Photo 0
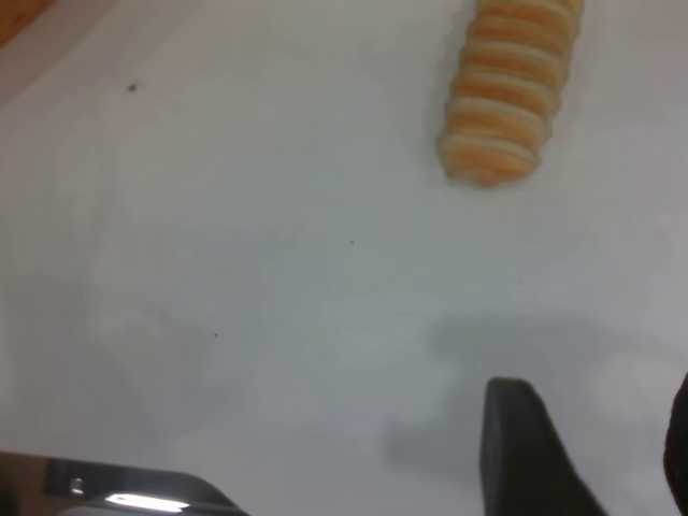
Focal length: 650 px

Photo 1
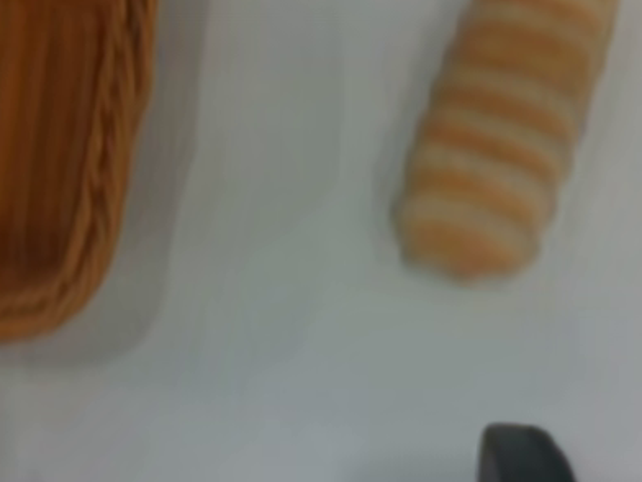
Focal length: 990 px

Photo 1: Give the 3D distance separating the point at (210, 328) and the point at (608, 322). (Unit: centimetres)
16.7 cm.
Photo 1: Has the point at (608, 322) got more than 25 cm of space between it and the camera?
Yes.
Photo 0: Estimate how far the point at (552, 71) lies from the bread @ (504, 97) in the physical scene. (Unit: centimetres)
3.2 cm.
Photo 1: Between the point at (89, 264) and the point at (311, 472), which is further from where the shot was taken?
The point at (311, 472).
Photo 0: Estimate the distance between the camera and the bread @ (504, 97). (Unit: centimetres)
37.5 cm.
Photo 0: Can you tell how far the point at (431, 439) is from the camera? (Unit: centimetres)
39.6 cm.
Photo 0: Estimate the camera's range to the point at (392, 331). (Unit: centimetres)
40.5 cm.
